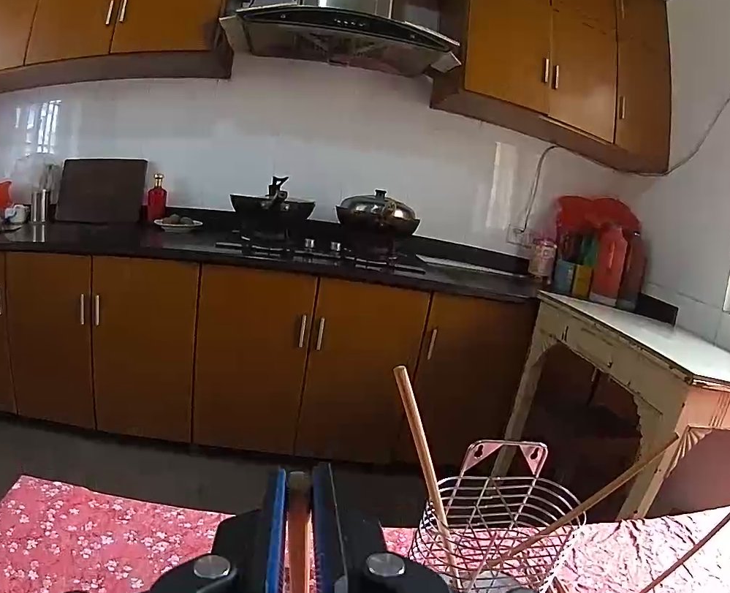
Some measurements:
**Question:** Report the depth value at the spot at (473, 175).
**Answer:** 2.019 m

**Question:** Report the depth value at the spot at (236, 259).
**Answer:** 1.378 m

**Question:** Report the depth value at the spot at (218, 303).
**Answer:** 1.397 m

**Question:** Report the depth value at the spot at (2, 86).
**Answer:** 1.438 m

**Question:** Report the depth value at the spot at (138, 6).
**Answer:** 1.300 m

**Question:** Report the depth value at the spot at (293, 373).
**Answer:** 1.492 m

